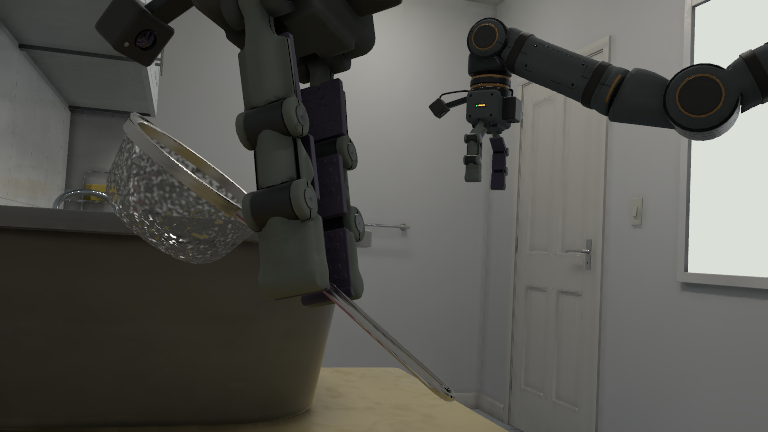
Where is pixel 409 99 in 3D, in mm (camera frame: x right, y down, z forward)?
(160, -732, 4209)

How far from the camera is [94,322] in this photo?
0.46m

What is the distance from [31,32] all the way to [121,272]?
5.088 feet

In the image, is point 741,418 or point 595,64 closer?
point 595,64

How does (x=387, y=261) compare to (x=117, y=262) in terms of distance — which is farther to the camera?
(x=387, y=261)

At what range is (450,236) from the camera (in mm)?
4258

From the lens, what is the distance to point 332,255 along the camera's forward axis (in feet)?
0.87

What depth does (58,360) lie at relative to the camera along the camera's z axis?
452mm

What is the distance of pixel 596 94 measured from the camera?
3.129 ft

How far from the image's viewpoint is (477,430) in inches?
20.28

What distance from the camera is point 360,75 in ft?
13.52

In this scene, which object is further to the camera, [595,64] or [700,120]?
[595,64]

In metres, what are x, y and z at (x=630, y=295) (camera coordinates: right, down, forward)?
(1.079, 0.348, 2.931)

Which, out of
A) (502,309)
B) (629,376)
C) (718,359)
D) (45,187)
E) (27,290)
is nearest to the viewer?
(27,290)

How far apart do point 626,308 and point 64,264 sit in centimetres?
283.8

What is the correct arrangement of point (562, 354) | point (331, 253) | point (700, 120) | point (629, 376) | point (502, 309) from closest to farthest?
point (331, 253)
point (700, 120)
point (629, 376)
point (562, 354)
point (502, 309)

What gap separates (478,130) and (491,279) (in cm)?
331.4

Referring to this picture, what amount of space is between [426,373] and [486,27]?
0.87 metres

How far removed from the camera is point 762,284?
2.25 meters

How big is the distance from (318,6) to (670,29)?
9.514ft

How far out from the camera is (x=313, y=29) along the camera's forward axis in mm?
273

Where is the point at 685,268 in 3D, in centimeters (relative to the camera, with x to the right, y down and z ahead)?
(117.1, 20.4, 260.1)

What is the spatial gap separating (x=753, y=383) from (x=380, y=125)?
252.8cm
